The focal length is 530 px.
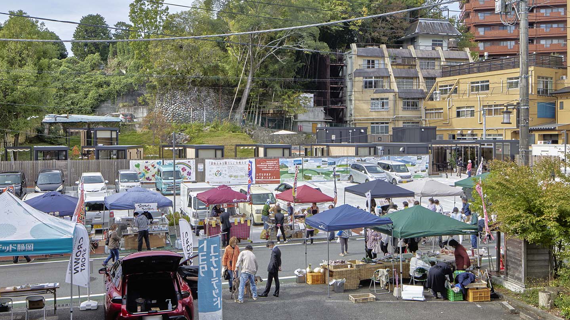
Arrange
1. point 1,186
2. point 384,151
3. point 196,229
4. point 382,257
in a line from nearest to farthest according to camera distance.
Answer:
1. point 382,257
2. point 196,229
3. point 1,186
4. point 384,151

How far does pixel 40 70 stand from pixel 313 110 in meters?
33.5

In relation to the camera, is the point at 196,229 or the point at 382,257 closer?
the point at 382,257

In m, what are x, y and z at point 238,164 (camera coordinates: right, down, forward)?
(-2.89, 0.28, 32.55)

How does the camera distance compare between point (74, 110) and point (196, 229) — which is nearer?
point (196, 229)

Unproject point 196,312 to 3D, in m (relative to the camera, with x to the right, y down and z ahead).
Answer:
(-1.92, 3.31, 11.34)

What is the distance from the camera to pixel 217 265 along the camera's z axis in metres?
9.41

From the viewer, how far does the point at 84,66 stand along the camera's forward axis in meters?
67.0

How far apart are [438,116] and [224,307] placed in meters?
57.7

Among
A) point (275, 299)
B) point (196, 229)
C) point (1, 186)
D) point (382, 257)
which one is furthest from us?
point (1, 186)

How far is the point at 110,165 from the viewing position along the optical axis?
127 feet

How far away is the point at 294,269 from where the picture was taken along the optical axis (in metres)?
16.0

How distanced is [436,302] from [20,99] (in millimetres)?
46418

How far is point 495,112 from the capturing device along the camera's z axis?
2261 inches

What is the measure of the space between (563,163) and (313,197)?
961 cm

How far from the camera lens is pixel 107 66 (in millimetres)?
75113

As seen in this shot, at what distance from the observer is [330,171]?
39.7 metres

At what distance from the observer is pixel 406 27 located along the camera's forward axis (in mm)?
75188

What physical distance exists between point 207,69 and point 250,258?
53.6m

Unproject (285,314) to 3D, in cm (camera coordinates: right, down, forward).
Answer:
(0, 332, 1125)

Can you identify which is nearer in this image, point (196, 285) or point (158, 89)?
point (196, 285)

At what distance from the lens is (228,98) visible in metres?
65.7

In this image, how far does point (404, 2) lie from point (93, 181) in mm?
58569
